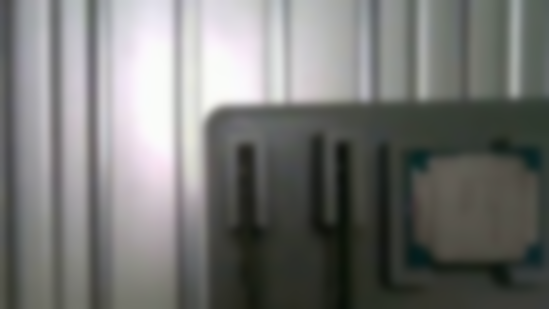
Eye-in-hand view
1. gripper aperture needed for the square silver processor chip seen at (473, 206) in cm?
~3.8 centimeters.
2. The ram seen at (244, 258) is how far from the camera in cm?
~16.9 centimeters.
